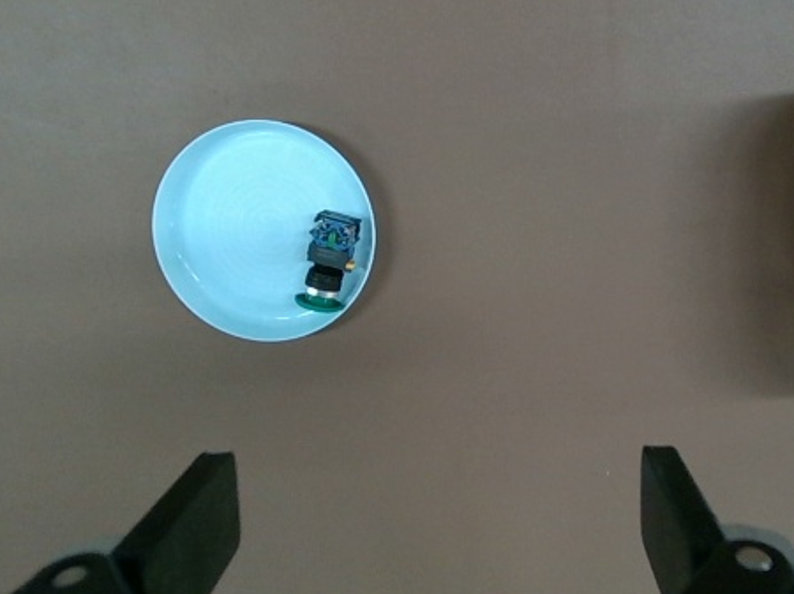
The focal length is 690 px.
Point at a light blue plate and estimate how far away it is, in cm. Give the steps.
Location: (240, 196)
Edges: (152, 230), (374, 230)
Span in the image = 374 − 152 = 222 px
Actual span ≈ 18.5 cm
Depth = focal length × actual span / span in the image = 690 × 18.5 / 222 = 57.5 cm
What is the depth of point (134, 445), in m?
0.609
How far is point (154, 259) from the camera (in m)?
0.583
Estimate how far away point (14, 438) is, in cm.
61.2
